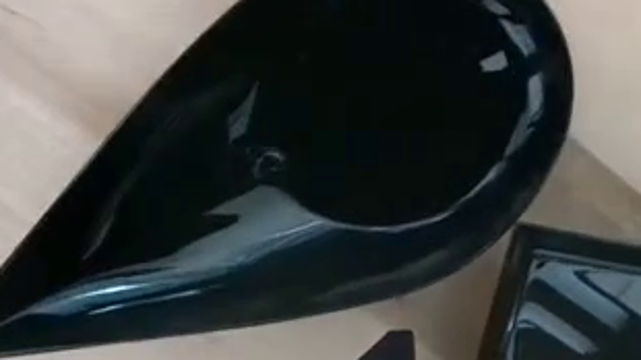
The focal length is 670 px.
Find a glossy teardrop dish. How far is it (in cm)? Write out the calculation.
Pixel: (311, 176)
Opposite edges: (147, 93), (359, 305)
Size in the image = √((359 - 147)² + (305 - 93)²) = 300 px
Actual size ≈ 4.1 cm
Distance from the camera = focal length · actual size / size in the image = 670 · 4.1 / 300 = 9.2 cm
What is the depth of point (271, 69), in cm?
9.0
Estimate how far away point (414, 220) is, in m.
0.097
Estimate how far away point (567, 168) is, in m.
0.113
